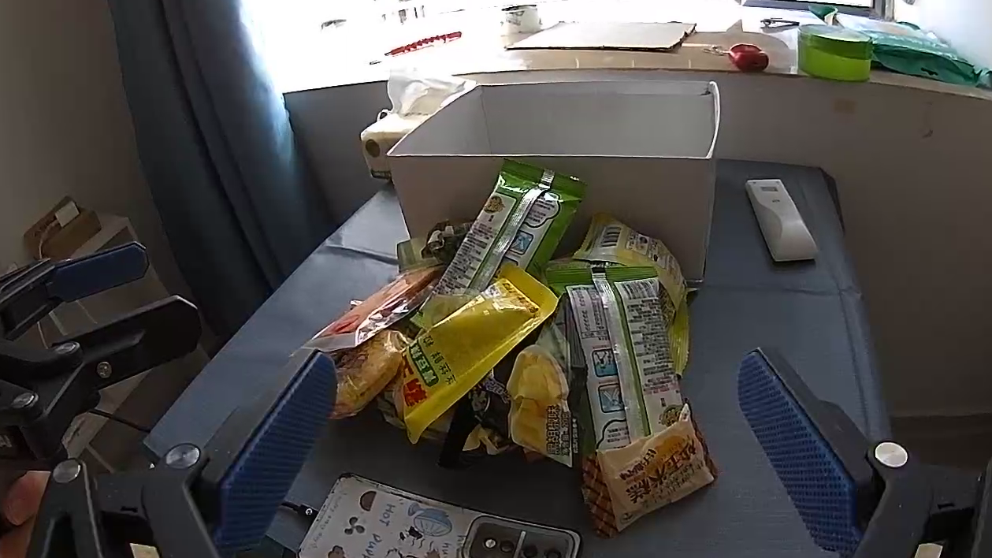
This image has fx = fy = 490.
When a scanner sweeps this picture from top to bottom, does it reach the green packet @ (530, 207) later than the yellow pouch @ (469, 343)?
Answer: No.
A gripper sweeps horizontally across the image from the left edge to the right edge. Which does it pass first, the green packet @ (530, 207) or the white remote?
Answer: The green packet.
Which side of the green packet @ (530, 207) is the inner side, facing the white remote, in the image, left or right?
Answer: Right.
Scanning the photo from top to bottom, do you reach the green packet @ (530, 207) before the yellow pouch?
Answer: Yes.
